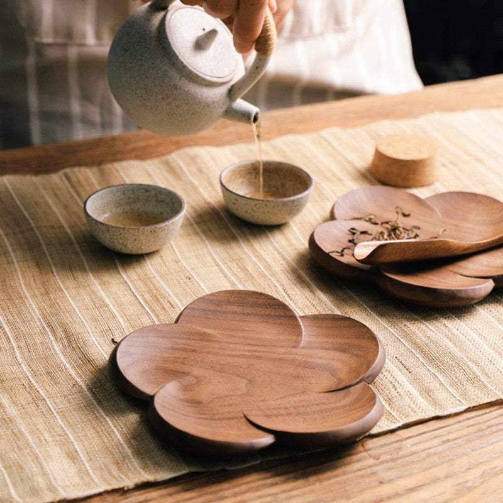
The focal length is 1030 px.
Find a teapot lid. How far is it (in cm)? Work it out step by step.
Location: (202, 43)
Opposite edges: (171, 10), (232, 77)
Size in pixels = sqrt((232 - 171)^2 + (77 - 10)^2) = 91 px
Actual size: about 6.5 cm
Distance from the camera = focal length * actual size / size in pixels = 1030 * 6.5 / 91 = 73.6 cm
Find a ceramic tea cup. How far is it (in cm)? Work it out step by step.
Location: (134, 216)
Opposite edges: (86, 217), (183, 216)
Size in pixels = sqrt((183 - 86)^2 + (217 - 216)^2) = 97 px
Actual size: about 7.2 cm
Distance from the camera = focal length * actual size / size in pixels = 1030 * 7.2 / 97 = 76.5 cm
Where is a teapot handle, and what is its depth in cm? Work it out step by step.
Location: (259, 58)
Opposite edges: (234, 100), (271, 13)
Size in pixels = sqrt((271 - 234)^2 + (100 - 13)^2) = 95 px
Actual size: about 6.9 cm
Distance from the camera = focal length * actual size / size in pixels = 1030 * 6.9 / 95 = 74.8 cm
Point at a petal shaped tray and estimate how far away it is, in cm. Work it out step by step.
Location: (253, 375)
Opposite edges: (111, 367), (371, 380)
Size in pixels = sqrt((371 - 111)^2 + (380 - 367)^2) = 260 px
Actual size: about 15.8 cm
Distance from the camera = focal length * actual size / size in pixels = 1030 * 15.8 / 260 = 62.6 cm
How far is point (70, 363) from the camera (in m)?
0.657
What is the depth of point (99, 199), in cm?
77.2
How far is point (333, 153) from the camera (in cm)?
91.5
